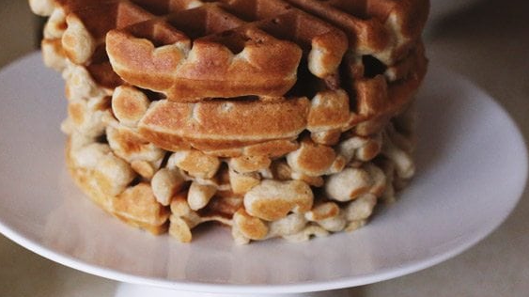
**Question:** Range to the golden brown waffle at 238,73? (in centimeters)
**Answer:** 68.6 cm

